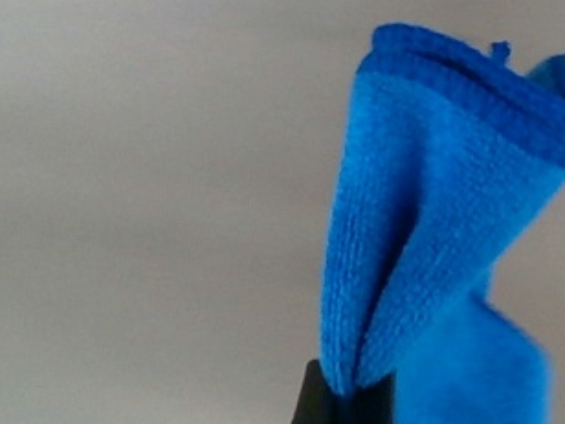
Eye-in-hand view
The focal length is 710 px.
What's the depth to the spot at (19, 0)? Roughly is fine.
roughly 49 cm

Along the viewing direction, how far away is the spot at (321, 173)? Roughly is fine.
roughly 42 cm

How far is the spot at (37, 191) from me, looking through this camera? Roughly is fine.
roughly 53 cm

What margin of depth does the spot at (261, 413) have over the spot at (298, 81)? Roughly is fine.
roughly 9 cm

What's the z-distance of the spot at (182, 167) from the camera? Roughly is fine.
roughly 46 cm

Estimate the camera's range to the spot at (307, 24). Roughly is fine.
roughly 39 cm

